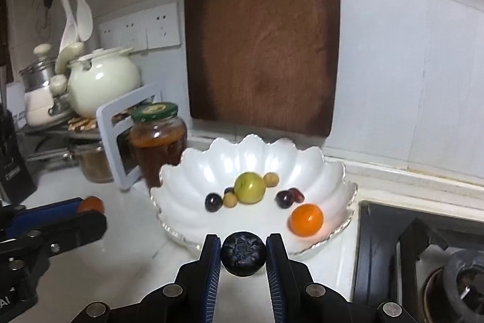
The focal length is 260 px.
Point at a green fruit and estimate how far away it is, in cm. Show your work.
Location: (249, 185)
Edge pixels: (234, 188), (265, 188)
Size in pixels = 265 - 234 = 31 px
Actual size ≈ 4.7 cm
Distance from the camera = focal length · actual size / size in pixels = 260 · 4.7 / 31 = 39.4 cm
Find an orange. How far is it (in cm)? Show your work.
Location: (305, 221)
Edge pixels: (288, 220), (323, 220)
Size in pixels = 323 - 288 = 35 px
Actual size ≈ 4.6 cm
Distance from the camera = focal length · actual size / size in pixels = 260 · 4.6 / 35 = 34.2 cm
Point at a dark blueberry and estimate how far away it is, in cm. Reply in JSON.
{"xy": [242, 251], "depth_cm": 11.5}
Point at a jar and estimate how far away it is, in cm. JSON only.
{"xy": [159, 134], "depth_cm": 39.7}
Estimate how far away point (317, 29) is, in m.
0.329
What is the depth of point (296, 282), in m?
0.083
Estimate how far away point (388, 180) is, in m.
0.415
